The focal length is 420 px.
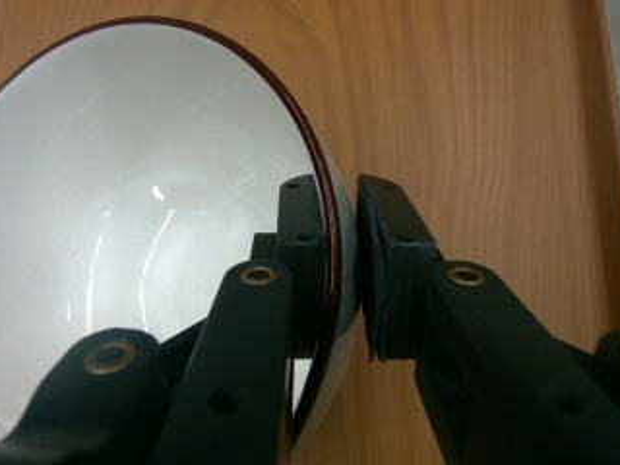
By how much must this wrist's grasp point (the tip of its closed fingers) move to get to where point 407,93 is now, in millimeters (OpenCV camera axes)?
(34, -49, 55)

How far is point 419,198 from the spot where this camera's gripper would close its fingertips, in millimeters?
58

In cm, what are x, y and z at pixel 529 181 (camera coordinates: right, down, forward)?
(7.9, -1.8, 15.1)

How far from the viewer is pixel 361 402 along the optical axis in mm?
140

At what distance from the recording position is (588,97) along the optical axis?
154mm

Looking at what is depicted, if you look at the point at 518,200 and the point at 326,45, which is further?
the point at 326,45

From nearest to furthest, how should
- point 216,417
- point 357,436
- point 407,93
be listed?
point 216,417
point 357,436
point 407,93

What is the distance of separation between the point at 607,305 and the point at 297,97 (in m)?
0.133

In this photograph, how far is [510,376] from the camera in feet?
0.176

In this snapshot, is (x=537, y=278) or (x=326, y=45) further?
(x=326, y=45)

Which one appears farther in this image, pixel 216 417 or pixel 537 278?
pixel 537 278

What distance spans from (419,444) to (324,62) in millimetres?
144

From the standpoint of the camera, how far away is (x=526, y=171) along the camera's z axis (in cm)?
15.1

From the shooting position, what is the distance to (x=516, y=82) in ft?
0.522

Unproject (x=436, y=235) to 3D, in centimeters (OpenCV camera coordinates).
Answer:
(4.5, 0.1, 15.0)

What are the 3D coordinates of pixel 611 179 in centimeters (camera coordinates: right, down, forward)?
(10.4, -1.8, 14.5)

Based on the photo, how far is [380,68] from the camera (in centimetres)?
16.6

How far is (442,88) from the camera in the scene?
16.2cm

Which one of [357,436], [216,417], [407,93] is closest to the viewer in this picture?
[216,417]

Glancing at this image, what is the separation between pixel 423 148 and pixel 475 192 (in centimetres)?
2.5

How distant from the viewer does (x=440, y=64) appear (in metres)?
0.164

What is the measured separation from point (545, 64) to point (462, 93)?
0.109 ft

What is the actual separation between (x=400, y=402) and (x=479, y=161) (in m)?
0.090

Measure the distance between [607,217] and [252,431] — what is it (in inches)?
5.82

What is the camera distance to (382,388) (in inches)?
5.53

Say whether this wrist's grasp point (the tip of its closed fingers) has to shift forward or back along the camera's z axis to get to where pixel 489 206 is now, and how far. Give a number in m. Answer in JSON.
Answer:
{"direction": "forward", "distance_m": 0.042}

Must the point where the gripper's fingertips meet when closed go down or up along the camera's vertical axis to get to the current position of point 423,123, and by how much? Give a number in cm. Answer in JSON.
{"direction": "up", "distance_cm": 3.7}
